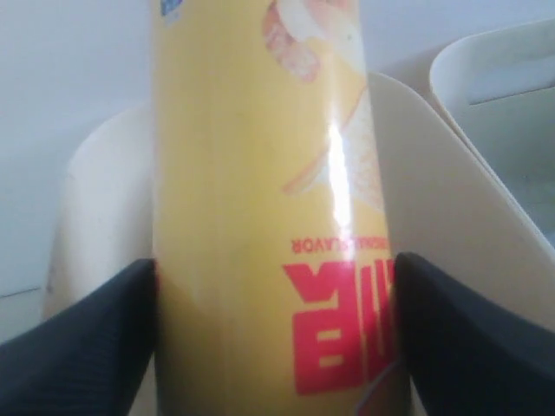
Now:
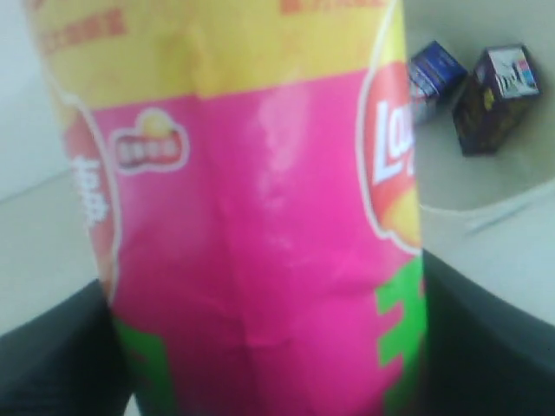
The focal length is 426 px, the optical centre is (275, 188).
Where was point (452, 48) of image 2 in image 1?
out of view
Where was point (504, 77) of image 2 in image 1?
out of view
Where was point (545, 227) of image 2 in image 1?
out of view
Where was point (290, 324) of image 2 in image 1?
moved
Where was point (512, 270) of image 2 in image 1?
out of view
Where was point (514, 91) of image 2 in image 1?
out of view
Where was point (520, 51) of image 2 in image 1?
out of view
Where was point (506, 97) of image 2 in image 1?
out of view
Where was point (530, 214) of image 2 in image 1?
out of view
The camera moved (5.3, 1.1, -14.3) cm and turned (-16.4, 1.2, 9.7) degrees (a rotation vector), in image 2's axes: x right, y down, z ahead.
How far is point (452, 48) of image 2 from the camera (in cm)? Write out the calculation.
In image 1: out of view, so can't triangulate
Depth by eye ≈ 41.1 cm
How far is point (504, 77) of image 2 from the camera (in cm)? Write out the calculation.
In image 1: out of view, so can't triangulate
Depth by eye ≈ 34.0 cm
